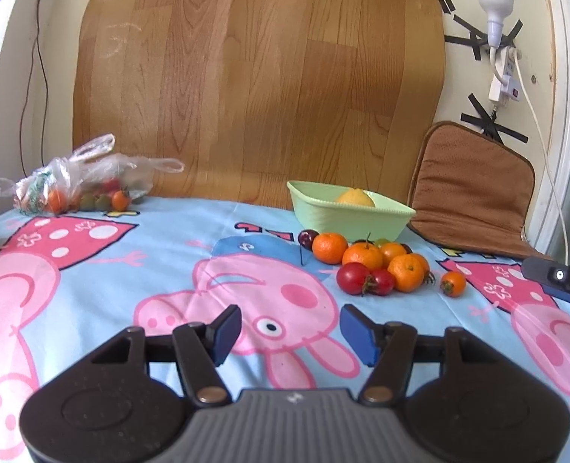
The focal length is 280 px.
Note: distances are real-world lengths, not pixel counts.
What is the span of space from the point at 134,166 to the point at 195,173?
142 mm

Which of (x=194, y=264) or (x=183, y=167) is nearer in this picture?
(x=194, y=264)

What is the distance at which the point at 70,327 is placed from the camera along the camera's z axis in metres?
0.148

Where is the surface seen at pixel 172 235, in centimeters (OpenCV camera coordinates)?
(-13.4, 0.4, 31.5)

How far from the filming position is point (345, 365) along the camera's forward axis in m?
0.163

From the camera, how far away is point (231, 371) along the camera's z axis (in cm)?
14.9

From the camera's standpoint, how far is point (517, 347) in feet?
0.576

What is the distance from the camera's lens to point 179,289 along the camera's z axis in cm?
22.0

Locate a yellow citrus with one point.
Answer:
[355, 197]

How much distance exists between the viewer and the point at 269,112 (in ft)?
1.537

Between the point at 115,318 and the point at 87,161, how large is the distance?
34.0cm

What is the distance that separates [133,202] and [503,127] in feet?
2.548

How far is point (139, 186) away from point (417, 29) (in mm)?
579

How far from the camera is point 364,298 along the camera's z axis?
23.9 cm

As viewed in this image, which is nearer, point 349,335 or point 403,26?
point 349,335

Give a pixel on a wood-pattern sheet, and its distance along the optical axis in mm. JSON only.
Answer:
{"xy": [258, 92], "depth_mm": 452}

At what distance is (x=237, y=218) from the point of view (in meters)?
0.396

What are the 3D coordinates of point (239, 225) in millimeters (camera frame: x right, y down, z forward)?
(-59, -8, 366)

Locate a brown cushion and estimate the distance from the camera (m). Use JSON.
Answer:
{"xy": [473, 197], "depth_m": 0.511}

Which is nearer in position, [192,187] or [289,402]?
[289,402]

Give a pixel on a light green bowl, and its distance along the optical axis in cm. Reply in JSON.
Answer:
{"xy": [326, 216], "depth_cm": 34.0}
